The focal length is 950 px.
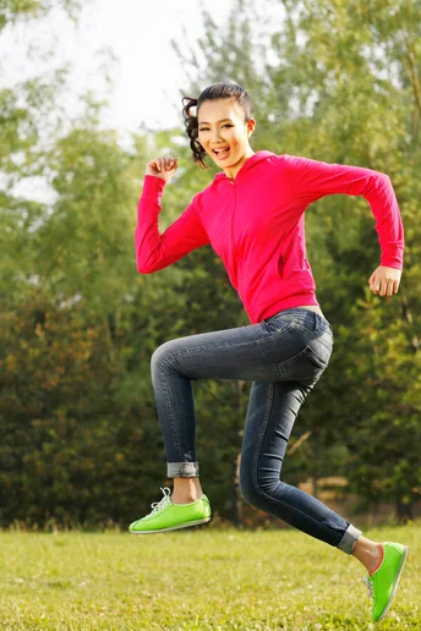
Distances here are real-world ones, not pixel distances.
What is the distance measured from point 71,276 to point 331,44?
9.23 m

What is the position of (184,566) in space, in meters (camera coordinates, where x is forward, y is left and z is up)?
(11.42, 0.32, -3.03)

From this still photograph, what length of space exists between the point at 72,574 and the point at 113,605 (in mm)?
2689

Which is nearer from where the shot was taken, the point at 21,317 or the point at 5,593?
the point at 5,593

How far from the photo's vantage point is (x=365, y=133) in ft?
64.4

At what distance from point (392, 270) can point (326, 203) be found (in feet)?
60.0

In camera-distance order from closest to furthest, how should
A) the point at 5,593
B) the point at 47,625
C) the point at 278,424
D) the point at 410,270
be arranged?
the point at 278,424 → the point at 47,625 → the point at 5,593 → the point at 410,270

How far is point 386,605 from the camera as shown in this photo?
4579mm

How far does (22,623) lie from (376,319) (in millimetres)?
13239

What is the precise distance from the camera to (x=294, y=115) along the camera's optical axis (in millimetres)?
23036

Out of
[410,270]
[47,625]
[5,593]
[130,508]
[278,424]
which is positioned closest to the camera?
[278,424]

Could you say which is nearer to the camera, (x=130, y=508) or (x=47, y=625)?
(x=47, y=625)

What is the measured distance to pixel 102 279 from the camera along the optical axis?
2472 centimetres

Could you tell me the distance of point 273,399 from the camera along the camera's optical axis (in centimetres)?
446

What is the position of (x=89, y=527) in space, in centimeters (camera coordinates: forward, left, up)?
(2220, 282, -497)

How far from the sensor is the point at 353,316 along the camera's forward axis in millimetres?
20972

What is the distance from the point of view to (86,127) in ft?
82.3

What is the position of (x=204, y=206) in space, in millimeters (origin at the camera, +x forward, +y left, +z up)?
(4732, 27, 547)

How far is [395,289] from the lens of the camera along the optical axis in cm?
439

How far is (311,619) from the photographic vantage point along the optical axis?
270 inches

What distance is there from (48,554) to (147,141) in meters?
16.9

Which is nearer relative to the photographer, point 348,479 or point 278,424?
point 278,424

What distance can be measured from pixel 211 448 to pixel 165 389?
58.6 feet
